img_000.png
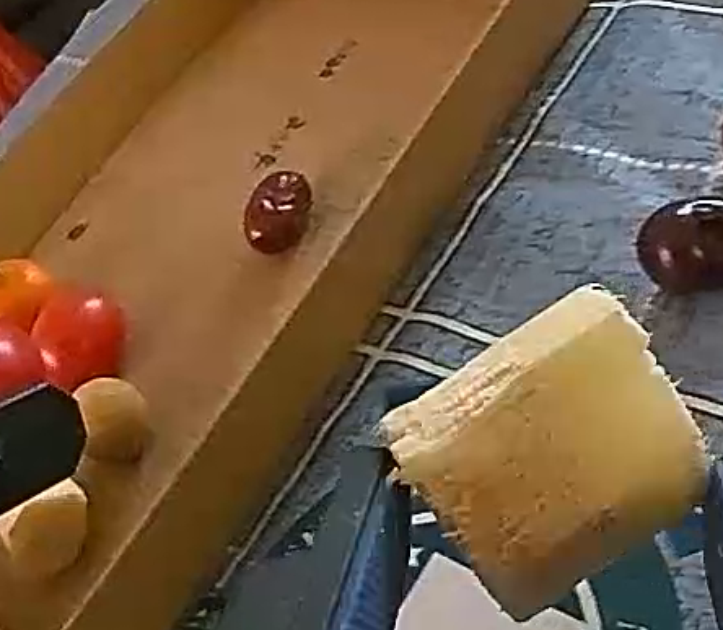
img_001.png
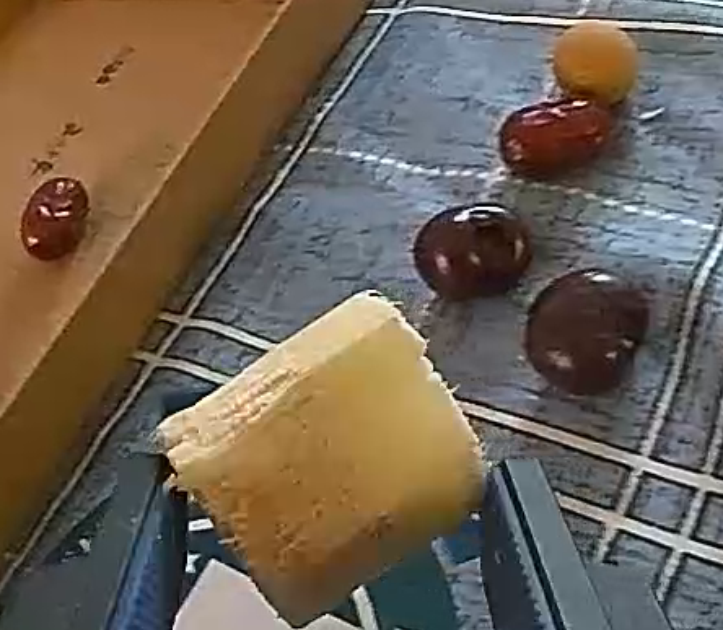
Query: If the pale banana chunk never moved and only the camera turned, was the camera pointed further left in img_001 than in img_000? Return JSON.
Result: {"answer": "no"}
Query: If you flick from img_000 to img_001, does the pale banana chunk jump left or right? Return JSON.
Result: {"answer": "left"}
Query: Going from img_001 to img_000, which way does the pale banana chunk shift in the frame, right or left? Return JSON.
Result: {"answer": "right"}
